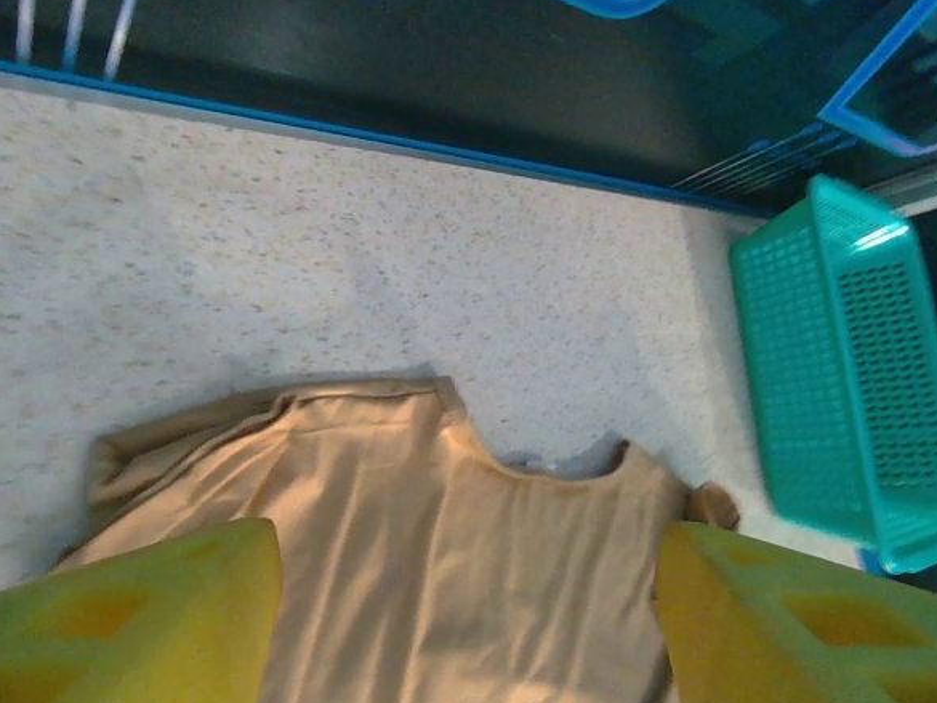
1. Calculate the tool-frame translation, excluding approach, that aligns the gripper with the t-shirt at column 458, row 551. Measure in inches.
left 0.2in and down 8.7in
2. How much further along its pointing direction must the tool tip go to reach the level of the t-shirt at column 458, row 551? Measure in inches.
8.2in
